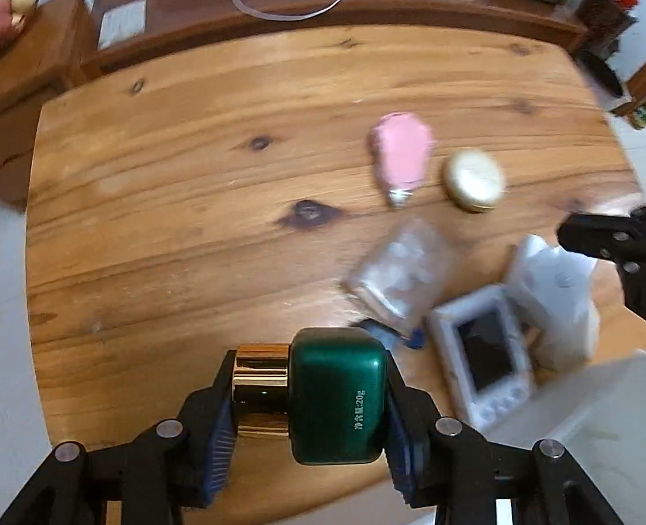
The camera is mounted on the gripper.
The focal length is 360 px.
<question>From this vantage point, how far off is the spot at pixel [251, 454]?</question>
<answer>19.9 centimetres</answer>
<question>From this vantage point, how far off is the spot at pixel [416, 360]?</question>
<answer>22.4 centimetres</answer>
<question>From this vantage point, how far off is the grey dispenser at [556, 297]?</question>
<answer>21.1 centimetres</answer>
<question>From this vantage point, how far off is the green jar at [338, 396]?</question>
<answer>8.7 centimetres</answer>
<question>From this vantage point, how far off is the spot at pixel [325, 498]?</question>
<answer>19.5 centimetres</answer>
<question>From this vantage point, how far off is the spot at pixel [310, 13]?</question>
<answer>72.0 centimetres</answer>
